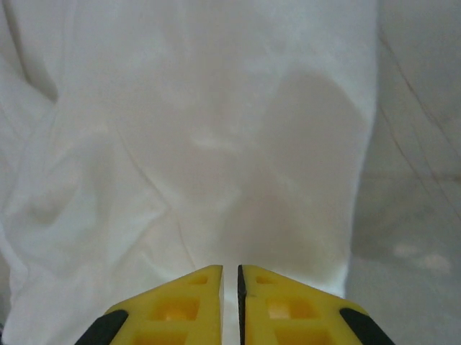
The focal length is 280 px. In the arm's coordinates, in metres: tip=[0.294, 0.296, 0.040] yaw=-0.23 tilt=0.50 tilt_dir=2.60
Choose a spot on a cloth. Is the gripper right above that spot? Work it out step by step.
Cloth: pixel (181, 136)
Spot straight below the gripper: (259, 243)
Error right in the picture ≈ -0.033 m
Error up in the picture ≈ 0.041 m
Picture right, in the arm's axes = (cos(yaw), sin(yaw)) = (cos(-0.23), sin(-0.23)) = (0.974, -0.228)
Picture up, in the arm's axes = (-sin(yaw), cos(yaw)) = (0.228, 0.974)
Move = error right × picture right + error up × picture up = -0.033 × (0.974, -0.228) + 0.041 × (0.228, 0.974) = (-0.023, 0.047) m
Goal = tip + move = (0.294, 0.296) + (-0.023, 0.047) = (0.271, 0.343) m
Length of the move = √((-0.023)² + 0.047²) = 0.052 m
Lined up (within 0.02 m)? 0.052 ≥ 0.02, so no
